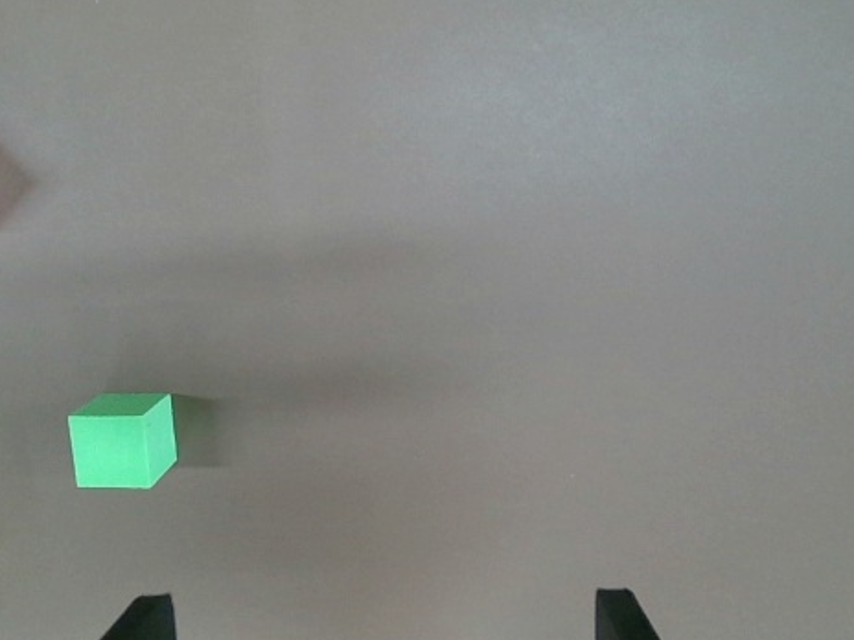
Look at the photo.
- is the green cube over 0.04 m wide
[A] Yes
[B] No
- A
